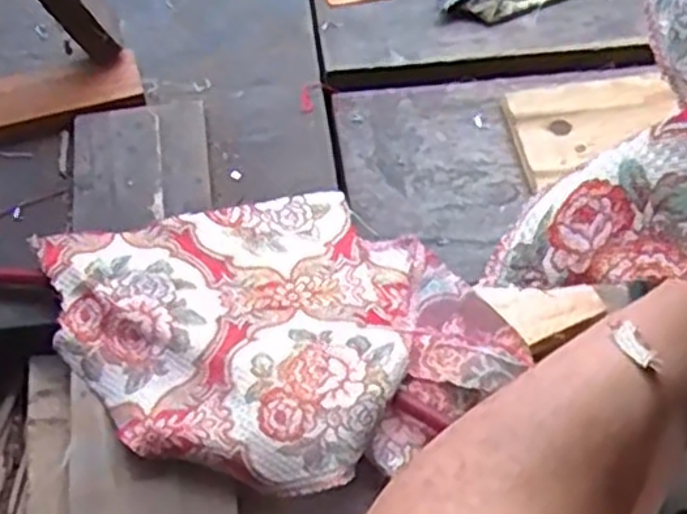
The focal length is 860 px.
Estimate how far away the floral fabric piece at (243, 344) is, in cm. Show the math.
Edge pixels: (53, 344), (407, 344)
Physical size ≈ 23.7 cm
Size in pixels = 407 − 53 = 354 px
Depth = focal length × physical size ÷ size in pixels = 860 × 23.7 ÷ 354 = 57.6 cm
